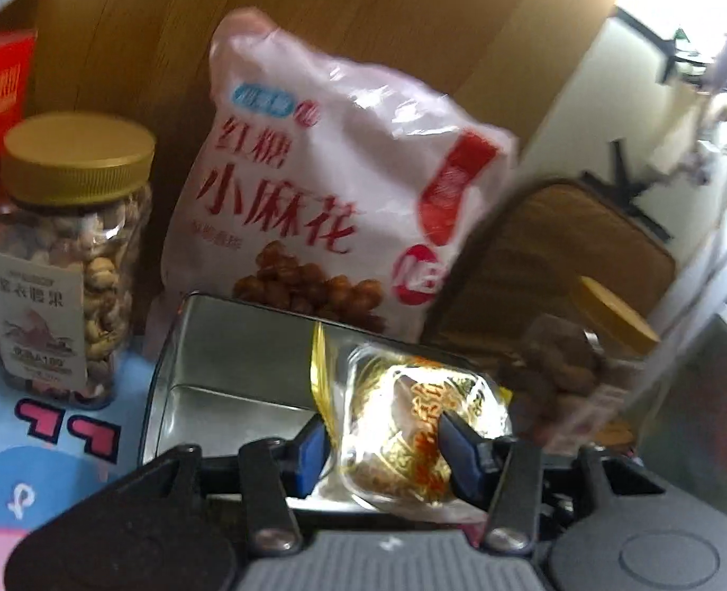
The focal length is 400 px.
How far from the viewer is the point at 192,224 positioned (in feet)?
0.727

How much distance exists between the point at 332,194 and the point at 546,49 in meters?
0.215

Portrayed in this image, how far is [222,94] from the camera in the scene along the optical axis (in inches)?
7.68

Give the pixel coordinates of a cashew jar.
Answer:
(69, 263)

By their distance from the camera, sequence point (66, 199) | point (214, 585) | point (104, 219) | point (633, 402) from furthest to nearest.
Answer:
point (633, 402) → point (104, 219) → point (66, 199) → point (214, 585)

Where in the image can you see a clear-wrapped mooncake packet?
(413,432)

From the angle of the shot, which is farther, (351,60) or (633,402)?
(633,402)

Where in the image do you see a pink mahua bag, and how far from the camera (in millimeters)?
[339, 178], 224 millimeters

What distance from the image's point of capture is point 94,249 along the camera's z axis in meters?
0.156

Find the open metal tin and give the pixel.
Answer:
[233,358]

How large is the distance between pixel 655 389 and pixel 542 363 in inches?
14.86

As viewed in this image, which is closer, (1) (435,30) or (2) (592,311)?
(1) (435,30)

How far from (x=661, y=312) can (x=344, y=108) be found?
22.73 inches

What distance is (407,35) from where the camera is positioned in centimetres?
22.9

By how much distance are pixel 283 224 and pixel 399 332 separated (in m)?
0.115

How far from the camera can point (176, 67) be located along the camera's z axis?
0.682 feet

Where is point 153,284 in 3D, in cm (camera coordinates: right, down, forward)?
(-14.9, -1.0, 25.2)

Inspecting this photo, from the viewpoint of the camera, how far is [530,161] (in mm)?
317

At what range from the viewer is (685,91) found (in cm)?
27.6

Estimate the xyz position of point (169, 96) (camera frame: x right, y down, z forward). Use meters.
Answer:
(-0.132, -0.136, 0.218)

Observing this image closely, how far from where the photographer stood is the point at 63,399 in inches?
7.34
